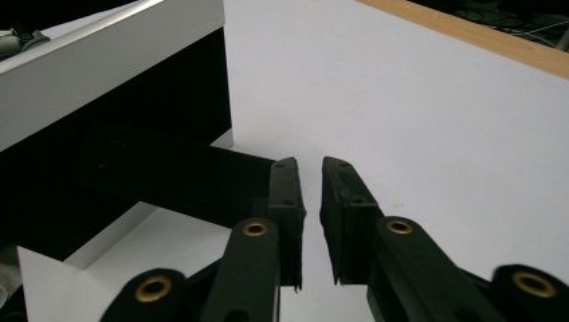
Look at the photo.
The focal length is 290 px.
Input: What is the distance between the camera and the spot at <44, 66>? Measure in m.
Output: The spot at <44, 66> sits about 0.13 m away.
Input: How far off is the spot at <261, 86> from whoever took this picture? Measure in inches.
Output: 13 in or so.
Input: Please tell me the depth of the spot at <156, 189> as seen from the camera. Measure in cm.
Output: About 17 cm.
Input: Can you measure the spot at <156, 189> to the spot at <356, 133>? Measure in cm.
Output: It's about 19 cm.
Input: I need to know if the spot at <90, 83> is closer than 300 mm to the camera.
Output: Yep
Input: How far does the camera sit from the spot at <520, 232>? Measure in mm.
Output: It's roughly 208 mm from the lens.
